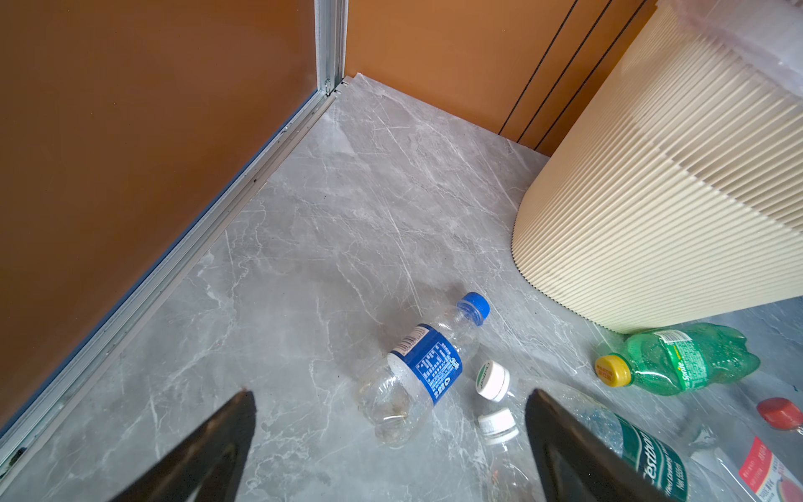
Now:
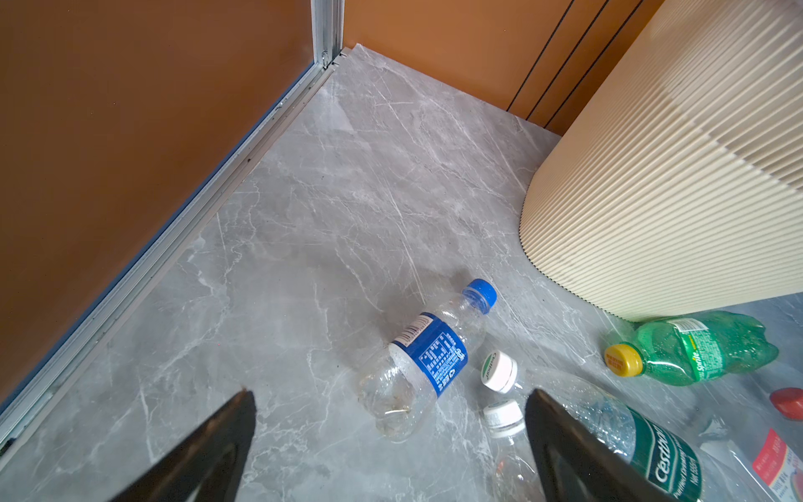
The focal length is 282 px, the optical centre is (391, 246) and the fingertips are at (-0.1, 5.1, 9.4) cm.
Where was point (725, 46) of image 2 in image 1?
[681, 82]
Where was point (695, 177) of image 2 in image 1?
[664, 196]
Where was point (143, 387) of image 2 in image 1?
[153, 396]
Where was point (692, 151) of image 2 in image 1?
[659, 173]
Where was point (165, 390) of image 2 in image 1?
[174, 398]
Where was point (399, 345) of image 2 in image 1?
[397, 354]
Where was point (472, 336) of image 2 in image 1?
[466, 346]
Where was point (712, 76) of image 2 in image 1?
[672, 108]
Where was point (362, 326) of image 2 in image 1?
[362, 337]
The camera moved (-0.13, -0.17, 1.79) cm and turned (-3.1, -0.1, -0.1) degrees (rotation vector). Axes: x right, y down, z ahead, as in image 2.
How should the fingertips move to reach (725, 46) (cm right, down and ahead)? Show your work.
Match in image 1: (681, 82)
Lens distortion: small
Corrected for the turn = (681, 82) rotated by (3.1, 0.1, 0.1) degrees = (692, 61)
Shift in x = 692 - 725 = -33 px
Pixels from centre = 692 - 391 = 301 px
Depth = (focal length · move right - pixels from centre · move ahead) / shift = (282 · (-0.13) - 301 · 1.79) / (-33) = (-36.66 - 538.79) / (-33) = -575.45 / (-33) = 17.4 cm
Right of the camera ≈ 20.6 cm
Down from the camera ≈ -11.5 cm
From the fingertips = (right, down, depth) - fingertips = (20.6, -11.5, 17.4) - (-0.1, 5.1, 9.4) = (20.7, -16.6, 8.0) cm
Between the fingers? no
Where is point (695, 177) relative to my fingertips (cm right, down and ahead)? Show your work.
Match in image 1: (664, 196)
Lens distortion: small
Corrected for the turn = (664, 196) rotated by (3.1, 0.1, 0.1) degrees = (668, 180)
Shift in x = 668 - 695 = -27 px
Pixels from centre = 668 - 391 = 277 px
Depth = (focal length · move right - pixels from centre · move ahead) / shift = (282 · (-0.13) - 277 · 1.79) / (-27) = (-36.66 - 495.83) / (-27) = -532.49 / (-27) = 19.7 cm
Right of the camera ≈ 21.3 cm
Down from the camera ≈ -4.5 cm
From the fingertips = (right, down, depth) - fingertips = (21.3, -4.5, 19.7) - (-0.1, 5.1, 9.4) = (21.4, -9.6, 10.3) cm
Between the fingers? no
